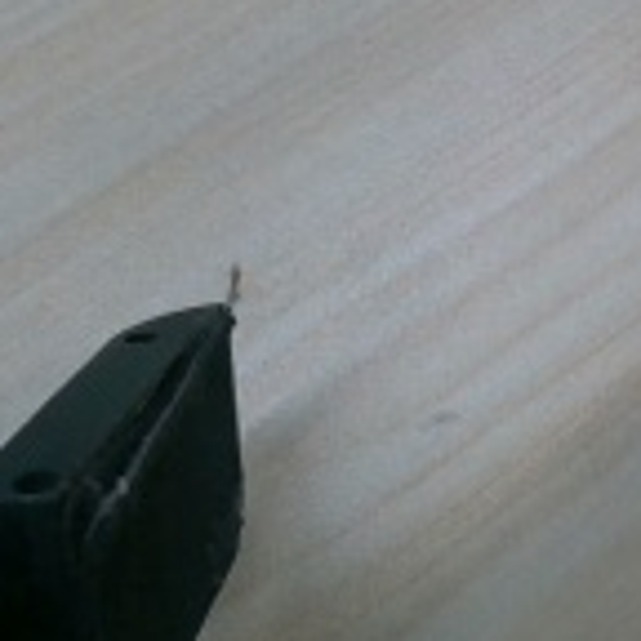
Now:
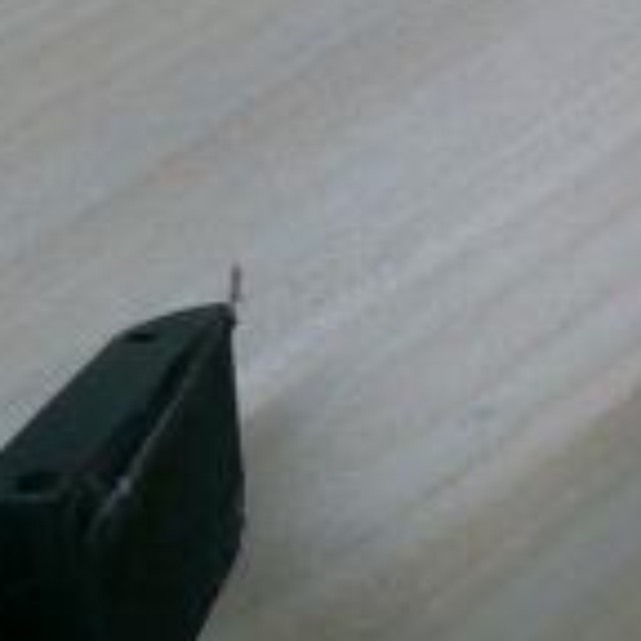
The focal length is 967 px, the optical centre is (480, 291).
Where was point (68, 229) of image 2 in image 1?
[36, 237]
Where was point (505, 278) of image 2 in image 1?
[467, 285]
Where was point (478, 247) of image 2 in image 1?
[441, 254]
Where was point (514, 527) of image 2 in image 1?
[473, 530]
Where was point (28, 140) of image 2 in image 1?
out of view
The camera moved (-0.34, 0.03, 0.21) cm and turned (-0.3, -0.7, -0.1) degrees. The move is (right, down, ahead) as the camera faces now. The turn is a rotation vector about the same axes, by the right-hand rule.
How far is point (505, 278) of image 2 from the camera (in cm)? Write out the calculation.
In image 1: (467, 285)
Lens distortion: small
With the camera's turn undone = (467, 285) rotated by (0.3, 0.7, 0.1) degrees = (479, 280)
Disparity in x = 479 - 505 = -26 px
Pixels from centre = 479 - 480 = -1 px
Depth = (focal length × move right - pixels from centre × move ahead) / disparity = (967 × (-0.34) - (-1) × 0.21) / (-26) = (-328.78 - (-0.21)) / (-26) = -328.57 / (-26) = 12.6 cm
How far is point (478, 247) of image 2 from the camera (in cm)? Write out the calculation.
In image 1: (441, 254)
Lens distortion: small
With the camera's turn undone = (441, 254) rotated by (0.3, 0.7, 0.1) degrees = (453, 249)
Disparity in x = 453 - 478 = -25 px
Pixels from centre = 453 - 480 = -27 px
Depth = (focal length × move right - pixels from centre × move ahead) / disparity = (967 × (-0.34) - (-27) × 0.21) / (-25) = (-328.78 - (-5.67)) / (-25) = -323.11 / (-25) = 12.9 cm
